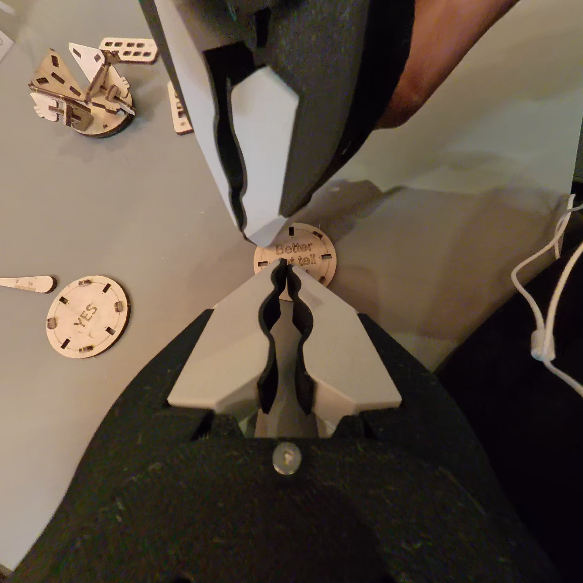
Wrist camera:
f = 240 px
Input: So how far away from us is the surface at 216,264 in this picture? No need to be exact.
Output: About 0.16 m.
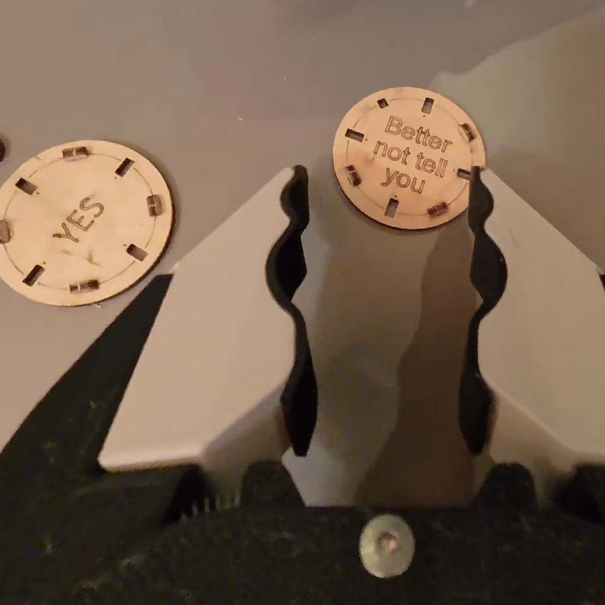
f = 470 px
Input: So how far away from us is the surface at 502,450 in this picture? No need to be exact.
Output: About 0.07 m.
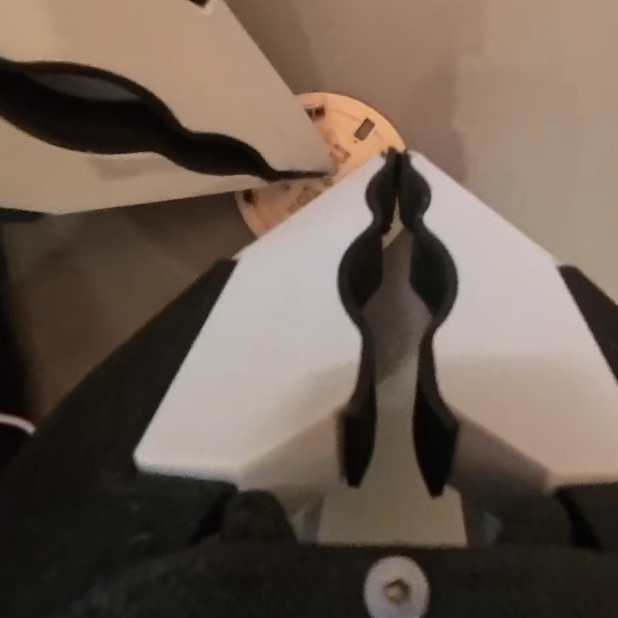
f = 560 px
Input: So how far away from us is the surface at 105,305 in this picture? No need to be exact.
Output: About 0.20 m.
